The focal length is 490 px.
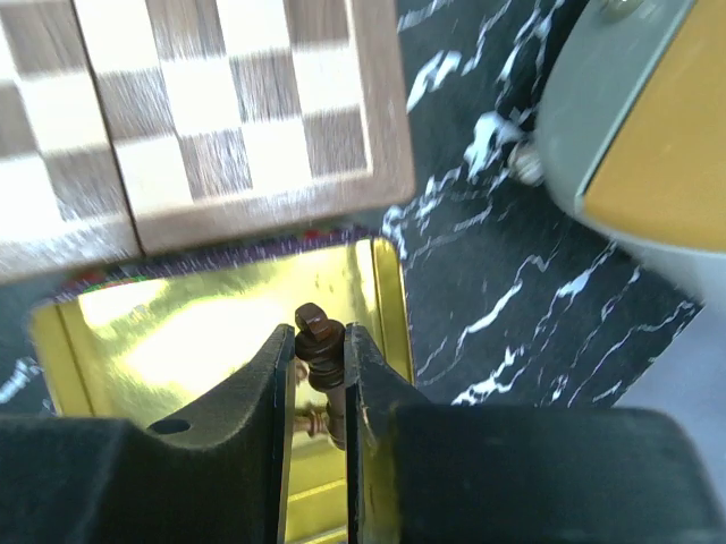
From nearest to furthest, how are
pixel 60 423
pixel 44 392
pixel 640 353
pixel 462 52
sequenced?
pixel 60 423 < pixel 44 392 < pixel 462 52 < pixel 640 353

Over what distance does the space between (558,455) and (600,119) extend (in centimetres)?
23.1

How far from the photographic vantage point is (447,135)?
0.963 ft

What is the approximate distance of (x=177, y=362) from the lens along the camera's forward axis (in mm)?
269

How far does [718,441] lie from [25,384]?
1.476 ft

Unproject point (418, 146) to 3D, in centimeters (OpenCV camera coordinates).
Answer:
(3.2, -7.3, 28.9)

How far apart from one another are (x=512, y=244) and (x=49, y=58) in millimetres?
271

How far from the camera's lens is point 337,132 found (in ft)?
0.811

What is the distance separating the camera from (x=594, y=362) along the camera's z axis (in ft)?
1.231

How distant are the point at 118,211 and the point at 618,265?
32.9 cm

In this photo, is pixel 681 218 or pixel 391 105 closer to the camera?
pixel 681 218

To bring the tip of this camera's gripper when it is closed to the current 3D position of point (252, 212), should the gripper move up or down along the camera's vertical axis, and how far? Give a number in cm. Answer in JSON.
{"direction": "up", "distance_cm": 4.8}

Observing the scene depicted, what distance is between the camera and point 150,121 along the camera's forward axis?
0.218 m

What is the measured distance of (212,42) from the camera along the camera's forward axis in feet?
0.719

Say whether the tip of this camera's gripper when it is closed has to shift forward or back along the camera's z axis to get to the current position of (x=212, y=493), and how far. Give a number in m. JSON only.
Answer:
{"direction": "back", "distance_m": 0.098}

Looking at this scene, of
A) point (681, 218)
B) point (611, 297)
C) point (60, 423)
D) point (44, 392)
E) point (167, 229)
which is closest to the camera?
point (60, 423)

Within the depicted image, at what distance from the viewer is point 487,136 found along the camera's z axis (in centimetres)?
30.2

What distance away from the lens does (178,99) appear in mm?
220

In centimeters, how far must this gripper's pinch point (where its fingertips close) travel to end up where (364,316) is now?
15.0

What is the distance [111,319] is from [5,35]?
0.441 feet

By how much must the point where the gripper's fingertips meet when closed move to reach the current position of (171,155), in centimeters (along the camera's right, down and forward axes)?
(-7.5, -7.3, 7.5)

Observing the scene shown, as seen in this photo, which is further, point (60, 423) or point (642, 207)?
point (642, 207)

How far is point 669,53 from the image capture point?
8.30 inches

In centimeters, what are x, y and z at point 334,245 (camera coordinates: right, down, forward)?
(-1.4, -1.2, 22.8)

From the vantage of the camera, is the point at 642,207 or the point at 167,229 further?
the point at 167,229

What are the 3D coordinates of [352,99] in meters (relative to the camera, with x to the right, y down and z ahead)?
(-0.006, -0.086, 0.246)

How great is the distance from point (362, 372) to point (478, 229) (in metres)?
0.232
